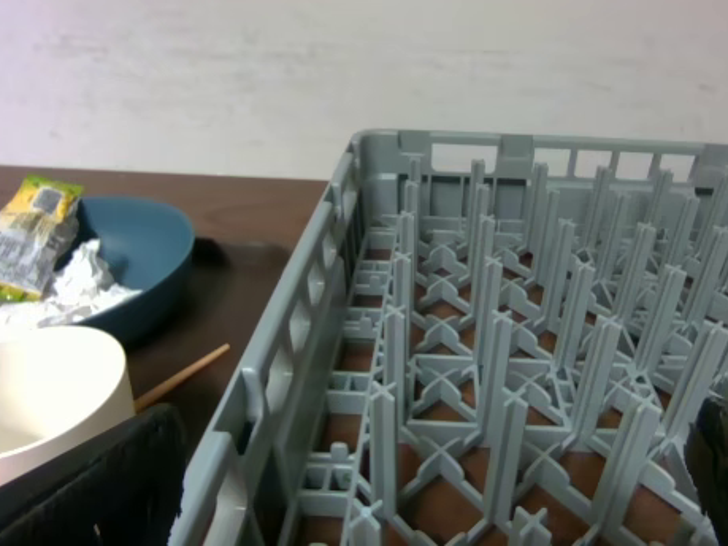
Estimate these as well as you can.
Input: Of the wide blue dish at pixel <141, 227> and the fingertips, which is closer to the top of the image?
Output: the wide blue dish at pixel <141, 227>
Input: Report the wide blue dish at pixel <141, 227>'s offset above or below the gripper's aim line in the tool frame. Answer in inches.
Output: down 3.3
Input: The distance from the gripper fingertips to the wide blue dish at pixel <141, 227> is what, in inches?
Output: 16.2
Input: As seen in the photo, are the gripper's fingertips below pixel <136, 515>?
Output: no
